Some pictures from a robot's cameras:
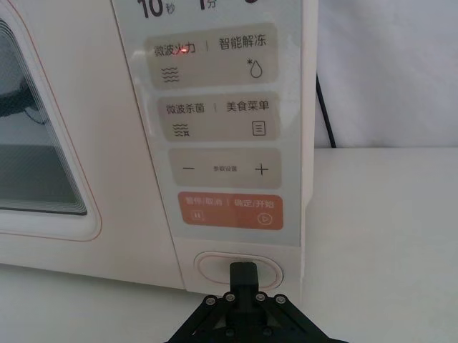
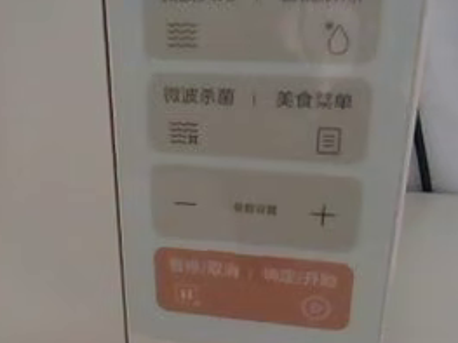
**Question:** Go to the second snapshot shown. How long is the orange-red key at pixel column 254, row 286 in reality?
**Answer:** Best guess, 0.058 metres.

